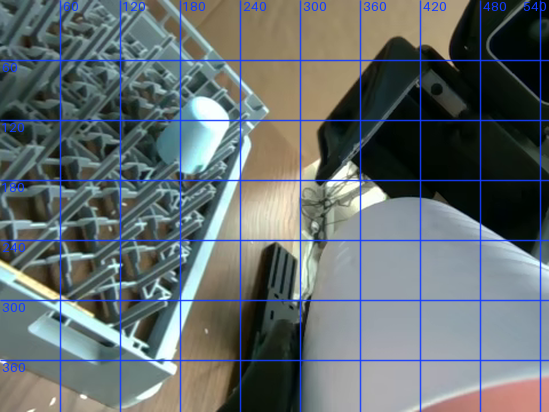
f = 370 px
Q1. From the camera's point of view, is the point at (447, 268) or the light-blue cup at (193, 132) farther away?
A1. It's the light-blue cup at (193, 132).

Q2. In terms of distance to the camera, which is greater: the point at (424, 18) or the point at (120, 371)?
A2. Probably the point at (424, 18).

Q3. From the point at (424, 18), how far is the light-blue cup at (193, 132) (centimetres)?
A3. It comes to 52.9 cm.

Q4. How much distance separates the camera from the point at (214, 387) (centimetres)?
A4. 45.4 cm or so.

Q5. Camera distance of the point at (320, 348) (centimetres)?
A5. Looks like 6.3 cm.

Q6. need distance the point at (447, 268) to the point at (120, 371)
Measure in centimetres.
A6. 32.5 cm or so.

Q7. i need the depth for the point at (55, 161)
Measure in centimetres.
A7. 41.7 cm.

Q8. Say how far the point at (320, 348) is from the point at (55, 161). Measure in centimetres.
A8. Close to 43.5 cm.

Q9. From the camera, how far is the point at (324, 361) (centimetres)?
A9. 6.9 cm from the camera.

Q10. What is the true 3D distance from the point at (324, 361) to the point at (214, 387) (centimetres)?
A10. Somewhere around 43.7 cm.

